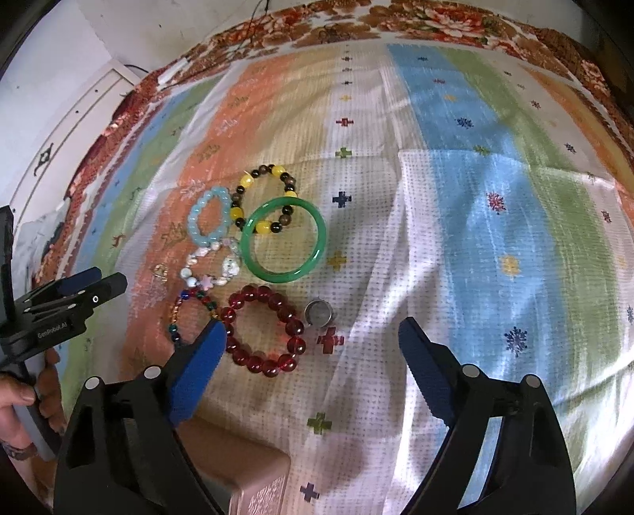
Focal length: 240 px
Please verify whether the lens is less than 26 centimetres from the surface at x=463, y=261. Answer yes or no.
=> Yes
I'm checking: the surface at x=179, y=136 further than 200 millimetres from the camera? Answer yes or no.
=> Yes
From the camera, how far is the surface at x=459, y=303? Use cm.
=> That's 14.6 centimetres.
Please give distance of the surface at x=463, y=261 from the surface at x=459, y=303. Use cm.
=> Looks like 3.2 centimetres.
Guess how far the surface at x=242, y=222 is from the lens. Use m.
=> Somewhere near 0.219 metres.
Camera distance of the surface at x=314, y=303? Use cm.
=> Roughly 17.2 centimetres.
